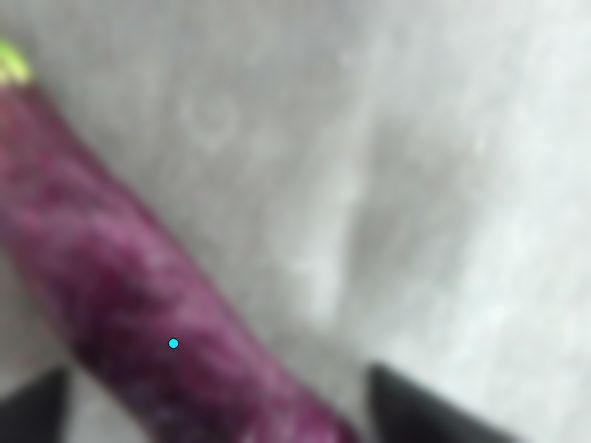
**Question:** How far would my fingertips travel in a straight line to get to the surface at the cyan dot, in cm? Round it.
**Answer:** Something like 2 cm.

